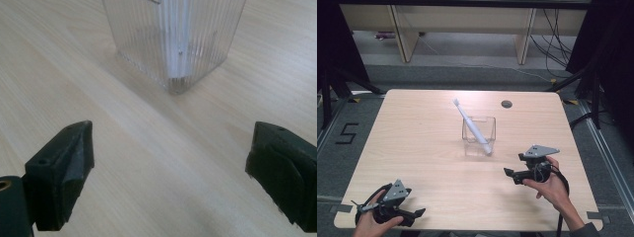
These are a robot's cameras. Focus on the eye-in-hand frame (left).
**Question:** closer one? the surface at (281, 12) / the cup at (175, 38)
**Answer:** cup at (175, 38)

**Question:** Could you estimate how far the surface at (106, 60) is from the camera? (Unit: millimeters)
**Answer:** 247

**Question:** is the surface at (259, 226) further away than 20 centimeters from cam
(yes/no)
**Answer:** No

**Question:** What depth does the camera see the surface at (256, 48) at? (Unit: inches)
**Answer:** 9.8

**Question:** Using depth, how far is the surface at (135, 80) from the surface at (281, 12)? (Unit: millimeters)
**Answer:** 217

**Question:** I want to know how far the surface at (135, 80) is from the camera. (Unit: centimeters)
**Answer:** 22.7

